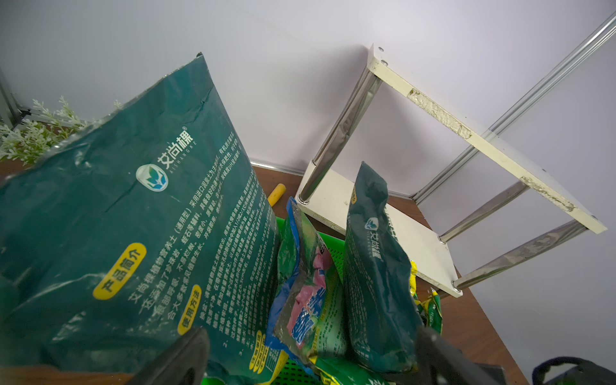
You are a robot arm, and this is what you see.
<question>Where do I need to move, side to side and up and down, to be pointing at the big dark-green bag at (150, 217)? In metres, please. Return JSON. Use signs: + is right and down.</question>
<answer>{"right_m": -0.094, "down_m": -0.024}</answer>
<question>How far away along the pointing direction is the big dark-green bag at (150, 217) from the gripper fingertips? In metres, please. Return JSON.</question>
<answer>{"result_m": 0.050}</answer>
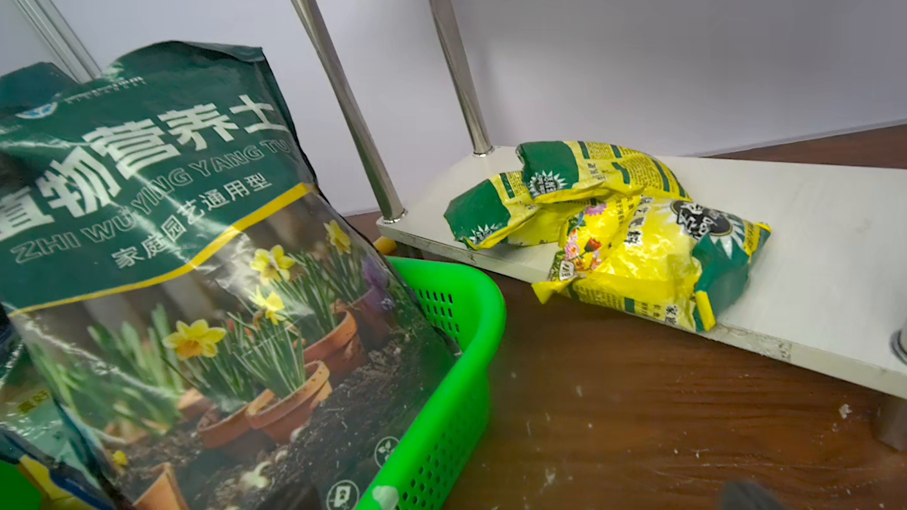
<question>How far away along the pointing direction is the green basket at (438, 408) from the gripper fingertips? In metres, please. Return JSON.</question>
<answer>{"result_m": 0.113}</answer>
